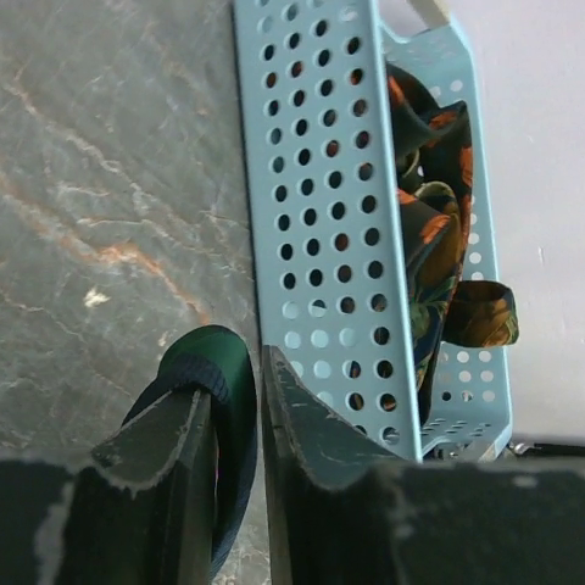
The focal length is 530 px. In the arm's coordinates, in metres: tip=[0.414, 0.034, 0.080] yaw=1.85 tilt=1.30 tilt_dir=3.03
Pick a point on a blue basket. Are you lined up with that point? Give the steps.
Blue basket: at (316, 206)
Going straight down, the gripper lands at: (81, 371)
Gap right in the picture ≈ 0.092 m
Gap up in the picture ≈ 0.082 m
Picture right, in the arm's axes = (cos(yaw), sin(yaw)) = (cos(1.85), sin(1.85)) = (-0.276, 0.961)
Picture up, in the arm's axes = (-sin(yaw), cos(yaw)) = (-0.961, -0.276)
Move = gap right × picture right + gap up × picture up = 0.092 × (-0.276, 0.961) + 0.082 × (-0.961, -0.276) = (-0.104, 0.066) m
Goal = tip + move = (0.414, 0.034) + (-0.104, 0.066) = (0.310, 0.100) m
Distance to move = √((-0.104)² + 0.066²) = 0.123 m
Lined up (within 0.02 m)? 0.123 ≥ 0.02, so no
